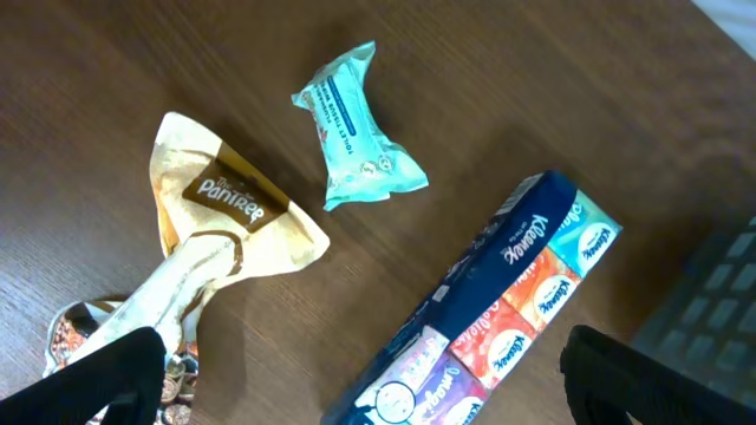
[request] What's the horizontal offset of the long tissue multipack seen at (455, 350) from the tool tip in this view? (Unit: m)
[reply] 0.053m to the right, more or less.
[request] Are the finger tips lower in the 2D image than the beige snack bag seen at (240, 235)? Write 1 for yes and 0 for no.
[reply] 1.
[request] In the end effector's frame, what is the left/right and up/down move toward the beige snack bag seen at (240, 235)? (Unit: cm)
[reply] Aligning the claw with the beige snack bag seen at (240, 235) in gripper coordinates takes 9.7cm to the left and 6.1cm down.
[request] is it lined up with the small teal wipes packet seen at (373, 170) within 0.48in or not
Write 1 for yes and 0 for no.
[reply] 0
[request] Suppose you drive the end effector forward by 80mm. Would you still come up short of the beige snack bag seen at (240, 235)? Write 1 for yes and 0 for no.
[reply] 1
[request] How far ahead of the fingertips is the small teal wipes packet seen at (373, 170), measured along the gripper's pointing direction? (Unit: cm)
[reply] About 19.7cm.
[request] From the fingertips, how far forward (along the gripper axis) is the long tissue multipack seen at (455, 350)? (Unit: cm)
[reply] About 12.6cm along the axis.
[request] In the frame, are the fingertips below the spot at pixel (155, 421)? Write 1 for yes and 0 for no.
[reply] 0.
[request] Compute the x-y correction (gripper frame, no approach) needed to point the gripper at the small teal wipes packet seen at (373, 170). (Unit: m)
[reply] Aligning the claw with the small teal wipes packet seen at (373, 170) in the gripper's frame takes 0.003m to the left and 0.024m down.
